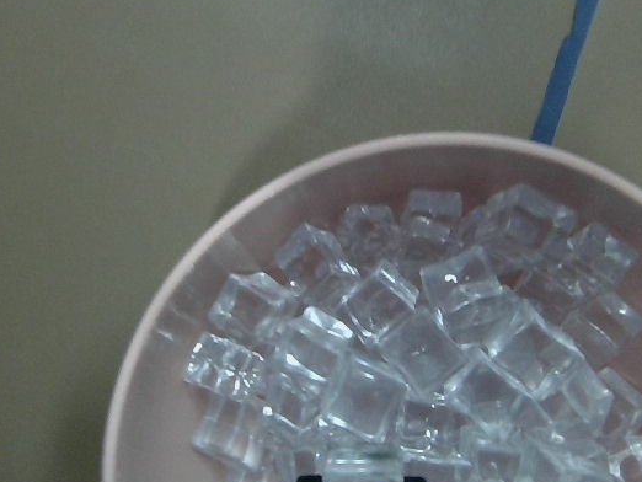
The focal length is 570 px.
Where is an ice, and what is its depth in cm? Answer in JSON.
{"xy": [364, 395], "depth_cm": 20.3}
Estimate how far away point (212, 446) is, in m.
0.213
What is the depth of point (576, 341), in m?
0.205
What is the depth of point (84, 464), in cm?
25.9
